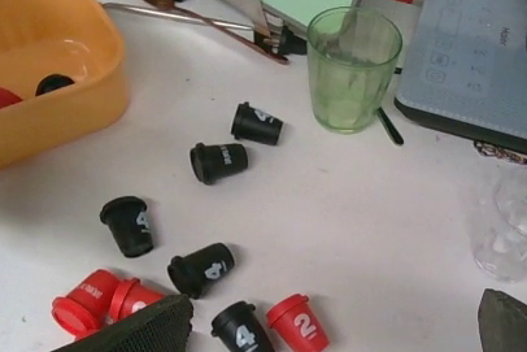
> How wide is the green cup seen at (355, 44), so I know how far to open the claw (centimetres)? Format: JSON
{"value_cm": 7.3}
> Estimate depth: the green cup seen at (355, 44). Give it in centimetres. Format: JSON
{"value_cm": 47.9}
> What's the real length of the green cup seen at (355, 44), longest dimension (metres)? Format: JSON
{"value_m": 0.109}
